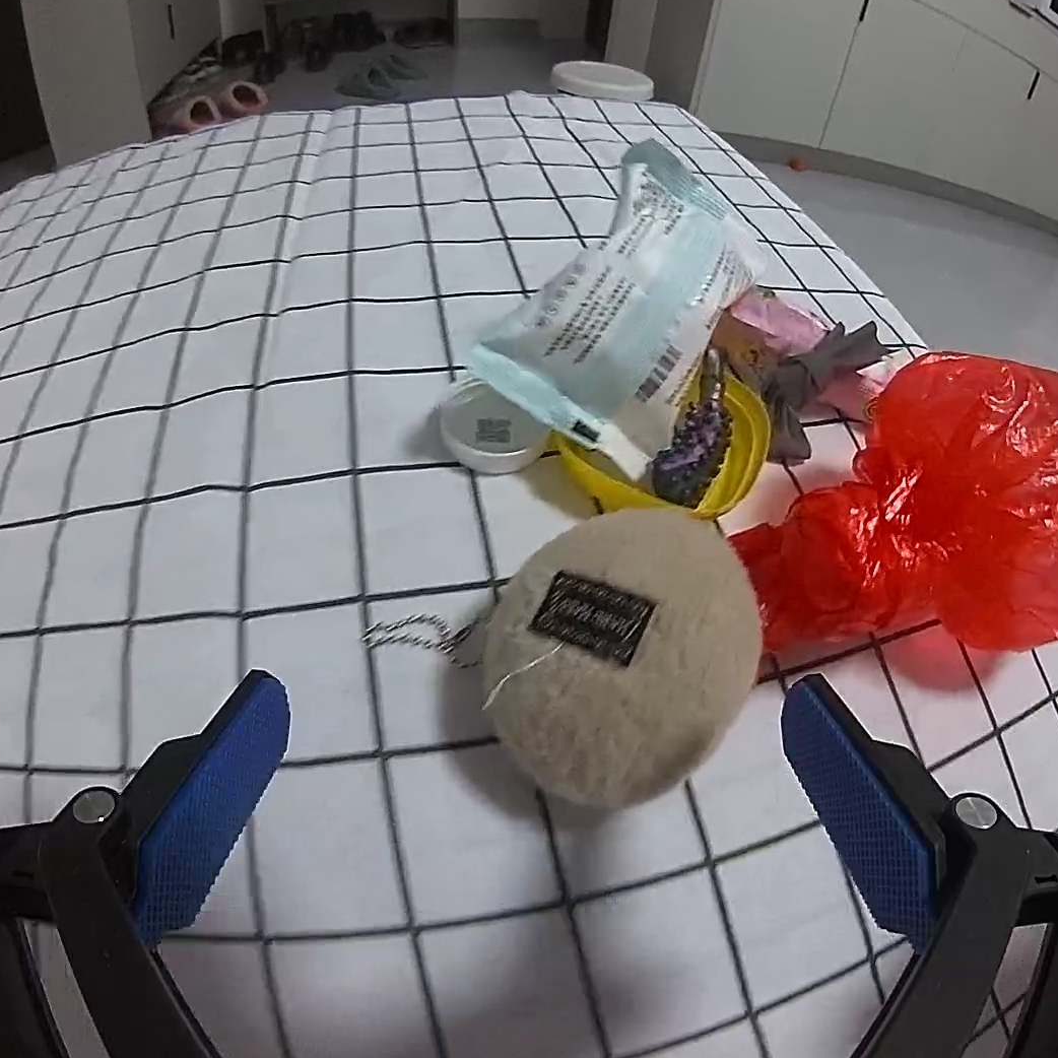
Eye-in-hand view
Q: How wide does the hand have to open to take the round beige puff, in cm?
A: 6.8
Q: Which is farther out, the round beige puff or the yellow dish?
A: yellow dish
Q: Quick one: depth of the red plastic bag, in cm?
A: 14.6
